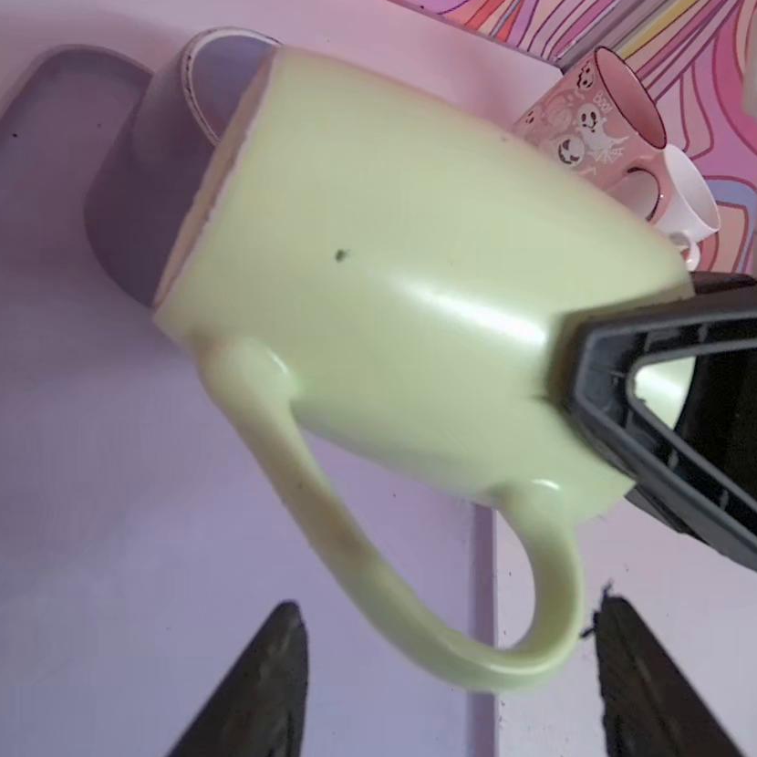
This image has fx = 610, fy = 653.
The mug @ (388, 263) — depth? Reply in plain English.
Answer:
Along the camera's viewing axis, the mug @ (388, 263) is 10.6 cm out.
Verify: width of the mug @ (388, 263) > 8 cm?
Answer:
Yes.
